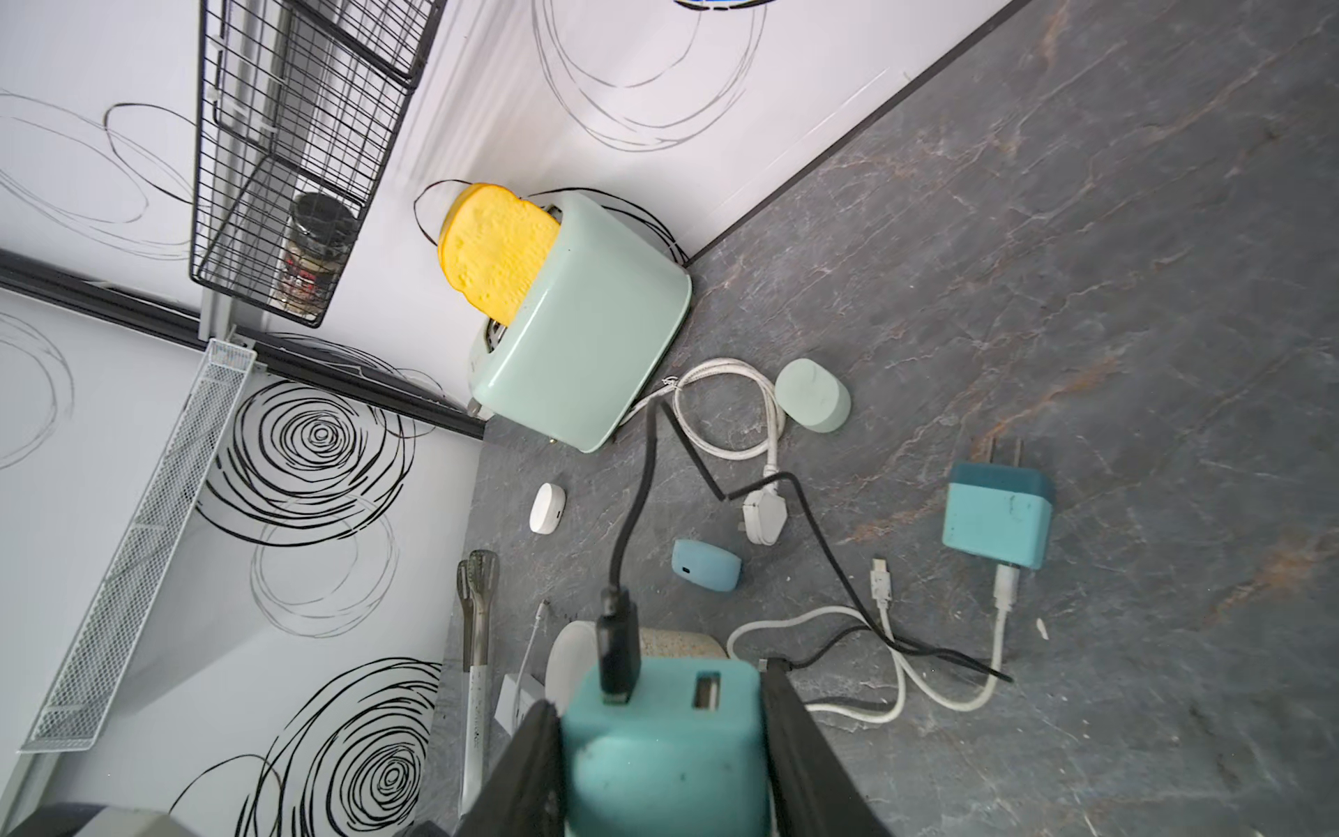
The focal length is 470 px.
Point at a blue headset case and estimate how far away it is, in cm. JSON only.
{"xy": [707, 566], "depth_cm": 37.1}
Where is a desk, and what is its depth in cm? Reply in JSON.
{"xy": [1086, 217], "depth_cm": 29.7}
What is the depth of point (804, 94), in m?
0.461
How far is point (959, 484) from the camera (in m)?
0.271
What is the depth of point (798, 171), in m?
0.517
